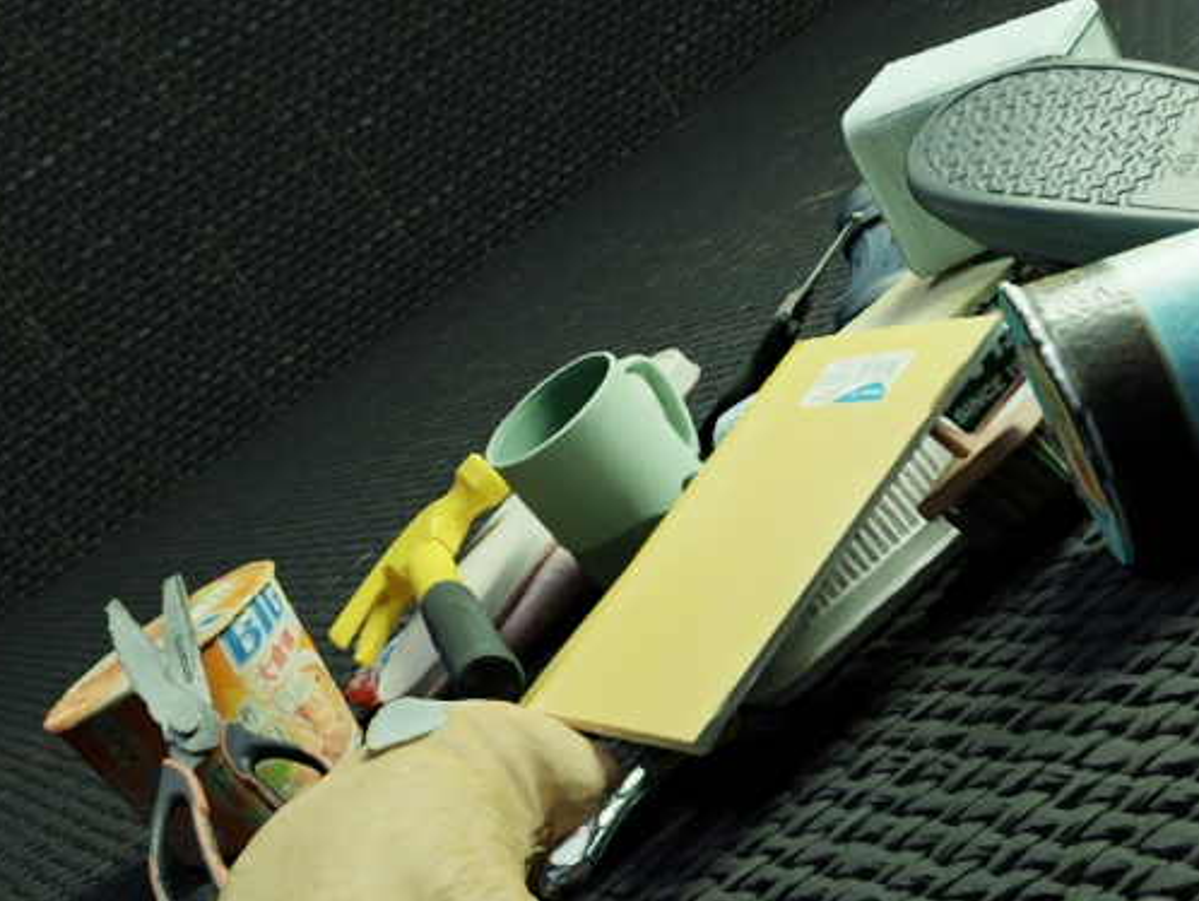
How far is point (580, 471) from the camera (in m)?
1.094
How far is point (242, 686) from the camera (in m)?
1.151
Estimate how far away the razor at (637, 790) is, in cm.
82.1
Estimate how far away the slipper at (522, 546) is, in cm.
122.5
